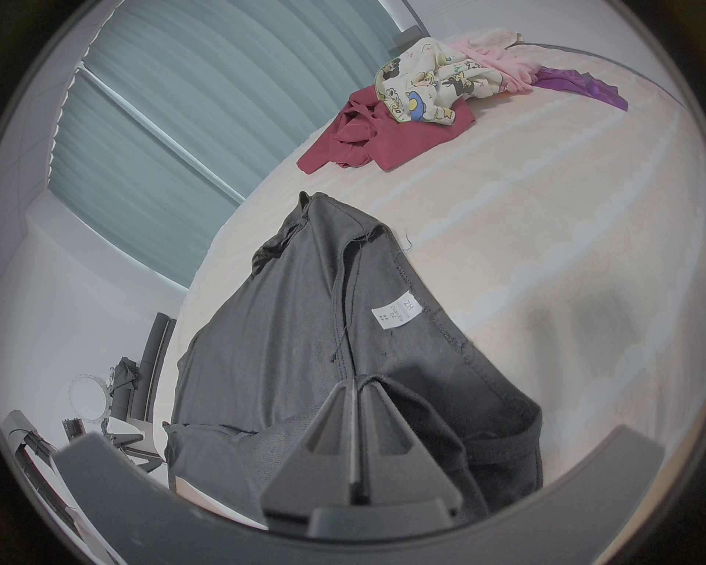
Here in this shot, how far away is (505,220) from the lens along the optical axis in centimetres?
11.2

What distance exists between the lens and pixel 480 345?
91 millimetres

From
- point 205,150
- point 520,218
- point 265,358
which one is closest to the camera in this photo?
point 520,218

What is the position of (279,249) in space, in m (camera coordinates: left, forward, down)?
(0.113, 0.281, -0.052)

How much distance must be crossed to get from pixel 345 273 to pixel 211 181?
1.81 metres

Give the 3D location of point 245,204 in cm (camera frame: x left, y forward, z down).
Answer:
(64.8, 101.0, -47.5)

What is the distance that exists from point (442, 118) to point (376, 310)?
24.1 cm

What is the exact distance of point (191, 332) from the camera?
19.12 inches

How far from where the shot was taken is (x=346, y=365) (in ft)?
0.43

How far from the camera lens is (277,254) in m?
0.28

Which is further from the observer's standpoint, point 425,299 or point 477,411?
point 425,299

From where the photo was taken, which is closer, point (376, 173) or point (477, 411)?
point (477, 411)

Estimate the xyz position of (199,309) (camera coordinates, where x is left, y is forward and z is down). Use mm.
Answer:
(517, 532, 89)

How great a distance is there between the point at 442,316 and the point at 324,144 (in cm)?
42.1

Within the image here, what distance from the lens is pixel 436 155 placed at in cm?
18.8

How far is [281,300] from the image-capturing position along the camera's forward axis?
21.8 centimetres

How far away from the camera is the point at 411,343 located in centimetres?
11.5

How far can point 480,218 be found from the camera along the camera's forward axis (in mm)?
125

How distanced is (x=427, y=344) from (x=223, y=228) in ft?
5.01

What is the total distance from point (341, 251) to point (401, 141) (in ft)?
0.53

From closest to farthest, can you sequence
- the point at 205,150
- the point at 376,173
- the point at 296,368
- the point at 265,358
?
the point at 296,368, the point at 265,358, the point at 376,173, the point at 205,150

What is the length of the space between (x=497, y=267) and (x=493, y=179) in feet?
0.30

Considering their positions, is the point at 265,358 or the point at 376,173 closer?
the point at 265,358
